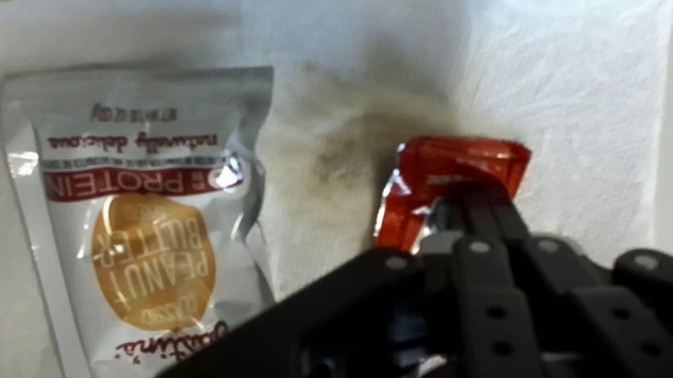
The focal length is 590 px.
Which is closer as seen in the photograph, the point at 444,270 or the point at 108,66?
the point at 444,270

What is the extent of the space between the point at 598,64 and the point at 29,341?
0.585 feet

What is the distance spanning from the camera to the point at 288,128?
0.16m

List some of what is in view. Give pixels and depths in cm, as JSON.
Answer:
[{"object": "red sachet", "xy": [430, 172], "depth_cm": 15.9}]

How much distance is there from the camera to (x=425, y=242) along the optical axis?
0.15 meters

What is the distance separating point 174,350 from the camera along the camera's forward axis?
0.18m

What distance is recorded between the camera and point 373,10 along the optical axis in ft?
0.48

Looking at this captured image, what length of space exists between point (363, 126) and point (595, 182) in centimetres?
6.9

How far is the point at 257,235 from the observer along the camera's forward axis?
0.17 meters

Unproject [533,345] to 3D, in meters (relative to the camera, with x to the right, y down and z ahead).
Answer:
(0.030, 0.024, 0.090)

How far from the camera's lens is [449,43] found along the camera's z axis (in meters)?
0.15

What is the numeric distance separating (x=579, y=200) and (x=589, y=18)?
5.3 centimetres

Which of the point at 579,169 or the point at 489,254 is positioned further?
the point at 579,169

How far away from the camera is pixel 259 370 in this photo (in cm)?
9.3

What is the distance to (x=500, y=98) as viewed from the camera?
0.516ft

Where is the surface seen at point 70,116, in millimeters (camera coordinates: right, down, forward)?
(-67, -18, 152)

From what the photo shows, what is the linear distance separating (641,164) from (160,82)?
0.437 ft

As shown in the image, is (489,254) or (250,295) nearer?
(489,254)
